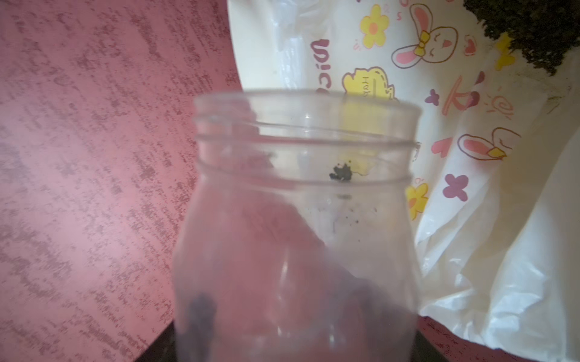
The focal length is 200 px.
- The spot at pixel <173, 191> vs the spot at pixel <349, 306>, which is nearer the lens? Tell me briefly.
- That would be the spot at pixel <349, 306>.
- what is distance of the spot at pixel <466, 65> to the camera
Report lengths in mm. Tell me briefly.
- 217 mm.
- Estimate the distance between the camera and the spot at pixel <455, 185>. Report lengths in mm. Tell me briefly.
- Its depth is about 165 mm.
